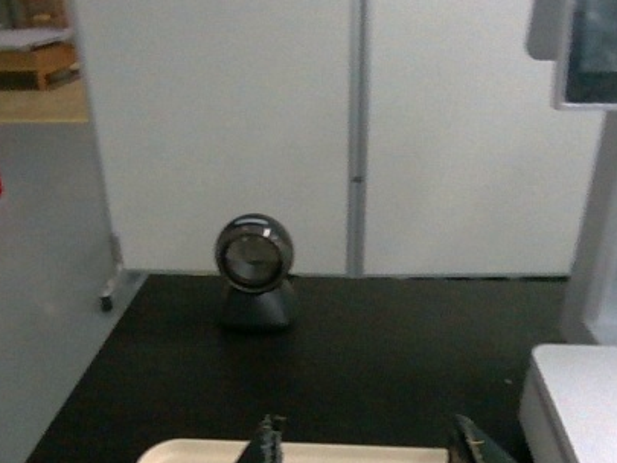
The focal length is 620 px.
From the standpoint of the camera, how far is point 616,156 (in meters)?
0.551

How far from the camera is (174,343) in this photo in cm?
69.2

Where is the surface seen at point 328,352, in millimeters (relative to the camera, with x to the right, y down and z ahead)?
(22, 135, 671)

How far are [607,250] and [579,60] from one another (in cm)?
20.2

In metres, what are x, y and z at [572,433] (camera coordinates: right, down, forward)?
(0.187, 0.144, 0.423)

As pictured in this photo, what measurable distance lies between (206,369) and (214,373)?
1.3 cm

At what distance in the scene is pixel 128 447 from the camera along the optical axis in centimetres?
54.3

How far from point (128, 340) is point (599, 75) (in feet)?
1.774

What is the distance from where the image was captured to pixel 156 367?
0.653 meters

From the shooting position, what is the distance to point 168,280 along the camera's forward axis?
2.701 ft

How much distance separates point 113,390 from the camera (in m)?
0.619

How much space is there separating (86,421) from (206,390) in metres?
0.119

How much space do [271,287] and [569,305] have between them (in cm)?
32.5

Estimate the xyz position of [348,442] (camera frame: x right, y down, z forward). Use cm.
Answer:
(3.6, 19.2, 54.3)

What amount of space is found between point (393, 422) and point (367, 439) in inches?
1.37

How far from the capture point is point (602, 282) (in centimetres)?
58.2

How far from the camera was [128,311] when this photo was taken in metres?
0.756

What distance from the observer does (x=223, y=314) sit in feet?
2.325
